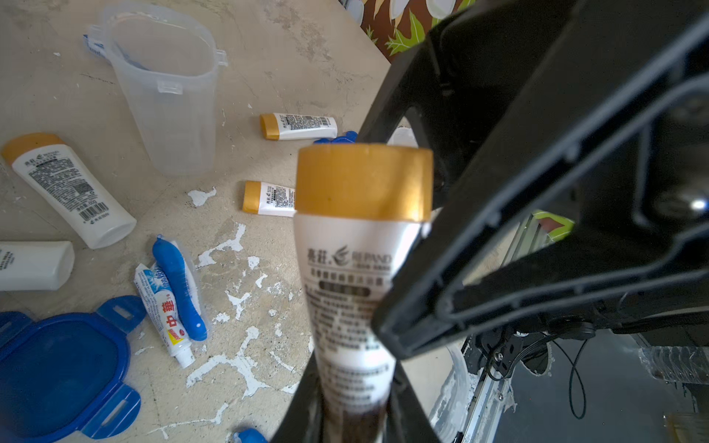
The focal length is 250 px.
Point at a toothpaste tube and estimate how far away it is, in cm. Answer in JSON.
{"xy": [151, 282], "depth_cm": 23.8}
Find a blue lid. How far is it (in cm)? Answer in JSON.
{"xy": [65, 357], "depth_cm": 20.1}
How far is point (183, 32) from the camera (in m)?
0.225
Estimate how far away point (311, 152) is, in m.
0.067
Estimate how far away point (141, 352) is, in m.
0.225
